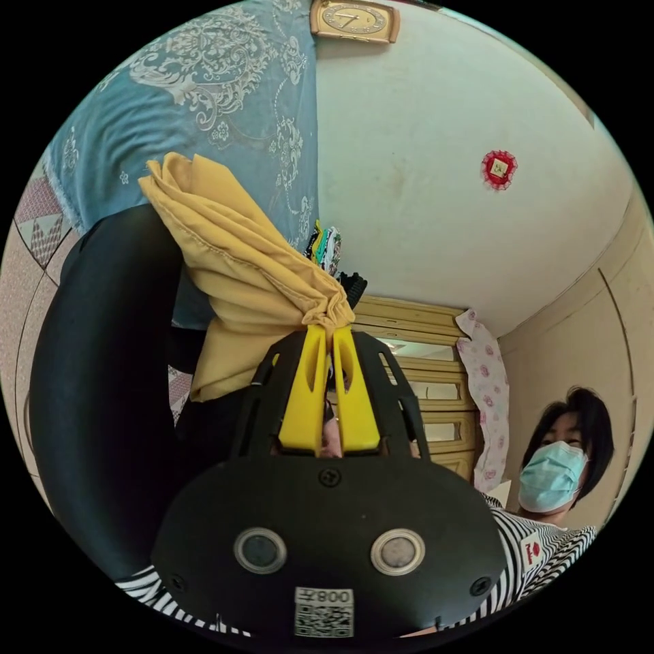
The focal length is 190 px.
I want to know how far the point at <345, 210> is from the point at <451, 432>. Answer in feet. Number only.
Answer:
8.0
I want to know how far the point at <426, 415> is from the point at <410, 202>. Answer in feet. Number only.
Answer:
6.6
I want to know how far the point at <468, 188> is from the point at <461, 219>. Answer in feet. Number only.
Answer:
1.0
